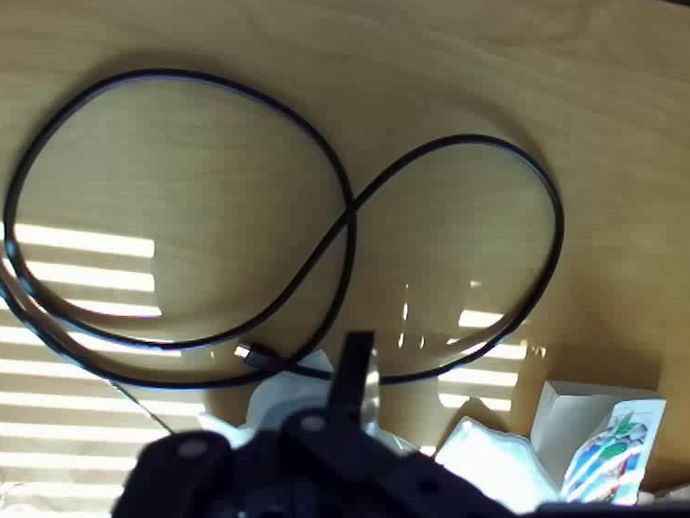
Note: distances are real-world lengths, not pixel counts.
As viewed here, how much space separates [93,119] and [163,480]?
1.547 ft

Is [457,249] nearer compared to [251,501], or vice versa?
[251,501]

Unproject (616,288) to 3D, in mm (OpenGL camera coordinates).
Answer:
(258, -28, -616)

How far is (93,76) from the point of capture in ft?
1.703

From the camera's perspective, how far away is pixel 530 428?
2.125ft

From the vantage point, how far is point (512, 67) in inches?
21.54

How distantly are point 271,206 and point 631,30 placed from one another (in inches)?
13.19

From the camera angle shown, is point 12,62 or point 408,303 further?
point 408,303

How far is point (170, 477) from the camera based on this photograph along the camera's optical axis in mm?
103

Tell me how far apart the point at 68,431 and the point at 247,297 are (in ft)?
0.609

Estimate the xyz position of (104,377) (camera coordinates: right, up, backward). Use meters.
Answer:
(-0.193, -0.097, -0.578)

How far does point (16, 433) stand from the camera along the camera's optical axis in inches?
23.23

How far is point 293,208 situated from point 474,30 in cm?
20.4

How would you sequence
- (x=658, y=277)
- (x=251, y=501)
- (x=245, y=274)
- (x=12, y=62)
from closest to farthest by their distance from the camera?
1. (x=251, y=501)
2. (x=12, y=62)
3. (x=245, y=274)
4. (x=658, y=277)

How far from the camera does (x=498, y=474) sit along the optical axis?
0.633 m

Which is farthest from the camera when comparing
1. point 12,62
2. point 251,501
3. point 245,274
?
point 245,274

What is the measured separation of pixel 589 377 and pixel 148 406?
15.98 inches

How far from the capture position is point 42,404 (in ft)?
1.921

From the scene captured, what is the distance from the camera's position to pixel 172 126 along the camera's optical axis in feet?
1.752

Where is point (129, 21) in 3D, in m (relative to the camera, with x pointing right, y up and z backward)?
(-0.151, 0.169, -0.511)

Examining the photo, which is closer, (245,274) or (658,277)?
(245,274)

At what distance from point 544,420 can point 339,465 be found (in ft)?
1.879

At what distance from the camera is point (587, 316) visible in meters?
0.620
